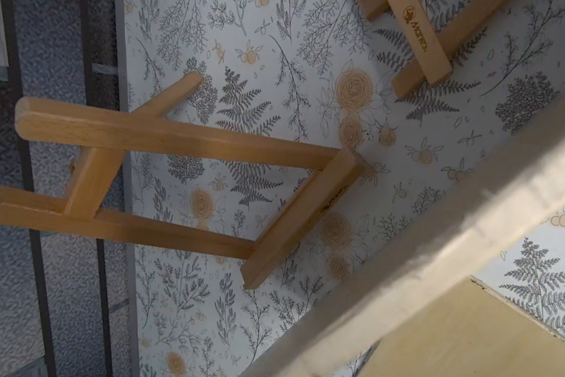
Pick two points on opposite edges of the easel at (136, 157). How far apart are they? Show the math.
Real span ≈ 23.7 cm
Edges: (15, 126), (328, 208)
Span in pixels = √((328 - 15)² + (208 - 126)²) = 324 px
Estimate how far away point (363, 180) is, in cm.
37.1
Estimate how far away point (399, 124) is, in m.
0.345
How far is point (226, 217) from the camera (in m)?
0.451
